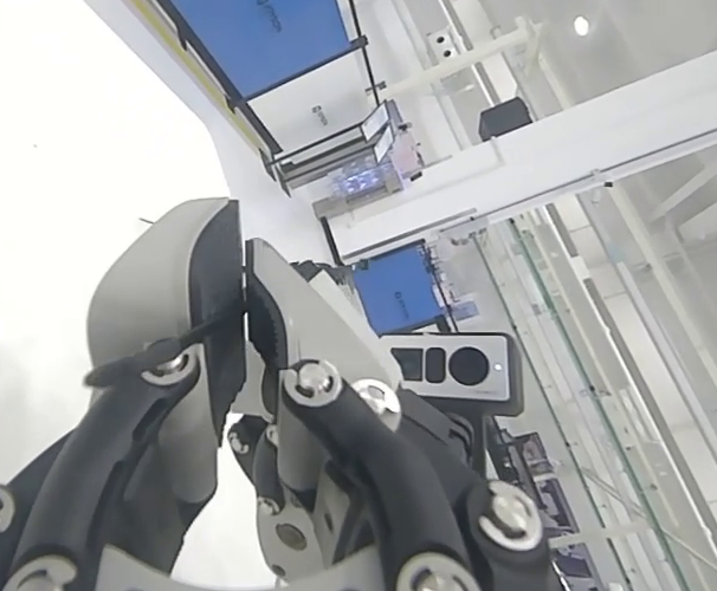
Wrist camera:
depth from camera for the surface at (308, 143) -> 3.89 m
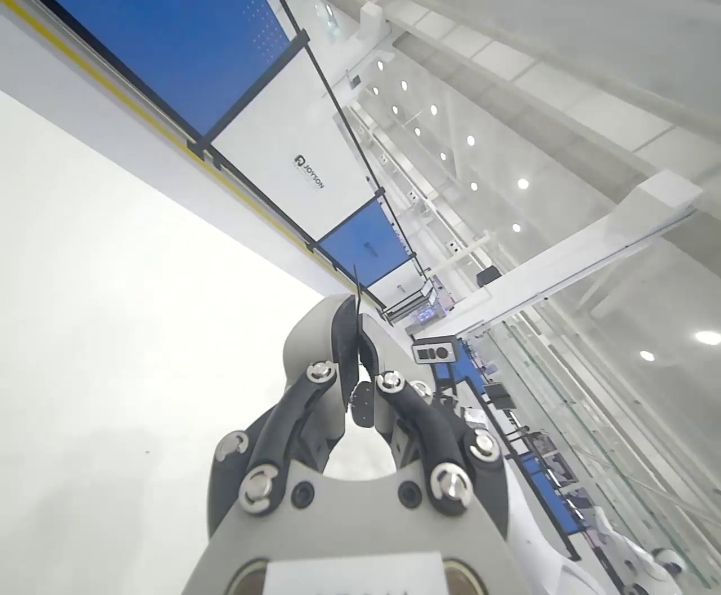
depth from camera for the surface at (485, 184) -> 5.05 m
